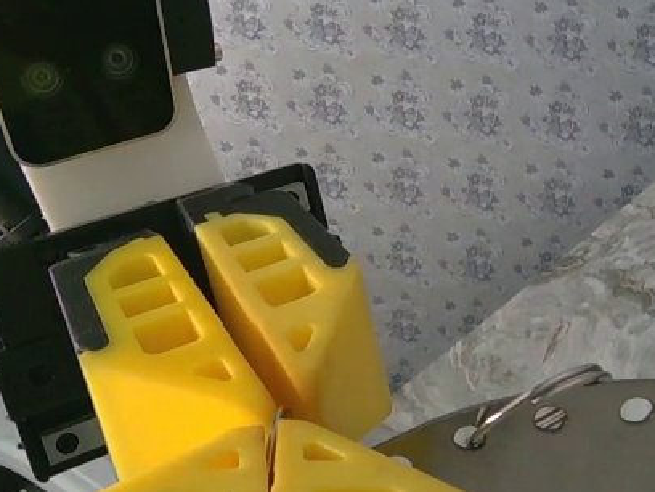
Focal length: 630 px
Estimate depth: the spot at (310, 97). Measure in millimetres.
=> ~701 mm
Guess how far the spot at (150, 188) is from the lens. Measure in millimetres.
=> ~163 mm
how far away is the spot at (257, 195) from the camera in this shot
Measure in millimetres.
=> ~155 mm
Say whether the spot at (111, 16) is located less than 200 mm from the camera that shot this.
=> yep
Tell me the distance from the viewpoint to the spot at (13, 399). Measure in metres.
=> ~0.153 m
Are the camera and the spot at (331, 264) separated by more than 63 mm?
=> yep
